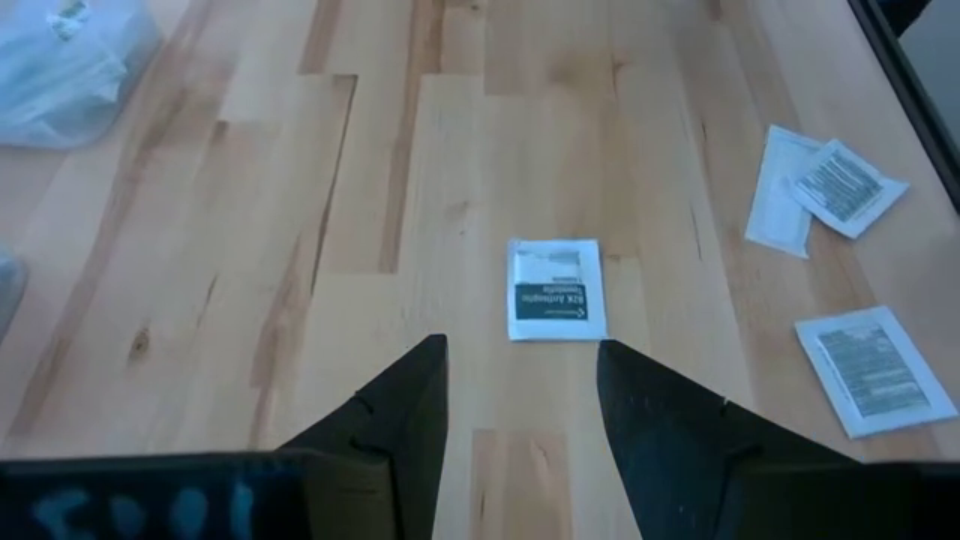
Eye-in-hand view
How far does the hand need to go straight ahead to be even with the white printed packet at pixel (555, 275)? Tell me briefly. Around 14.6 centimetres forward.
Which way, and how far, should the hand shift sideways to be centered on the white printed packet at pixel (555, 275)? Tell me briefly. 2.7 centimetres right.
